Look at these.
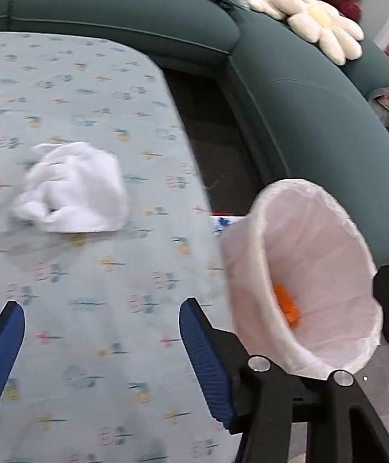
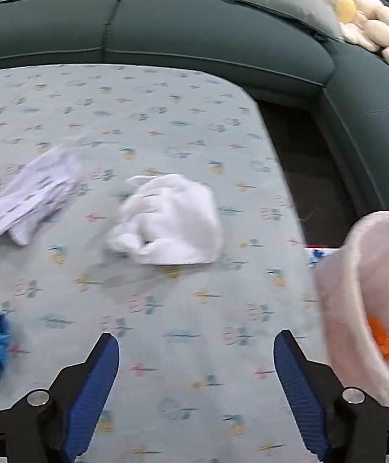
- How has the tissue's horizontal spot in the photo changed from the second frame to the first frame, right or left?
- Left
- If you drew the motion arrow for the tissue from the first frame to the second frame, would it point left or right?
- Right
